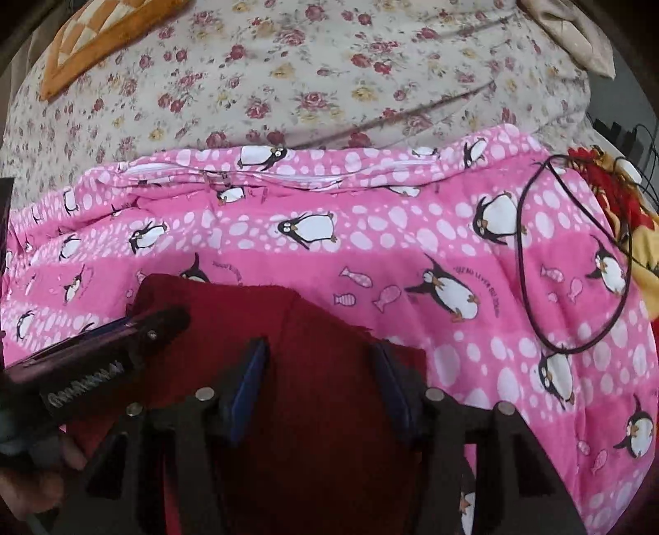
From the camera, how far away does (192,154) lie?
22.6cm

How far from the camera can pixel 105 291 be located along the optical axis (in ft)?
0.58

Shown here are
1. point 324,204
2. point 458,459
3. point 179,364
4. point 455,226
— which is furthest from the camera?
point 324,204

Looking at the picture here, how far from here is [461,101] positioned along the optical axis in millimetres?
207

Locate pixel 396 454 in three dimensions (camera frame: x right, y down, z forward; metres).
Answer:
(0.035, 0.078, 0.090)

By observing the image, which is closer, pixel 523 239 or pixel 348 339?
pixel 348 339

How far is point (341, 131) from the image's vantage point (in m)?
0.23

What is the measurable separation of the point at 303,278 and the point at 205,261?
0.270 feet

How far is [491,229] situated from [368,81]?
209 mm

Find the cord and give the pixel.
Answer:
(629,255)

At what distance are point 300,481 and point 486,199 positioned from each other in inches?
9.98

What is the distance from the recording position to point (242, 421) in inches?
2.92

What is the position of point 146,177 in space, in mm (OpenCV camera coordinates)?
(-201, -121, 227)

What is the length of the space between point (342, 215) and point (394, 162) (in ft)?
0.28

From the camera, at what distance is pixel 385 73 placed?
0.21 metres

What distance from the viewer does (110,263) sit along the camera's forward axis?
203 millimetres

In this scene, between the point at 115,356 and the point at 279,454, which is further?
the point at 279,454

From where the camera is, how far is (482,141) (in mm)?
211

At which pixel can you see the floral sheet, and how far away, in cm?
(330, 74), 21.6 cm
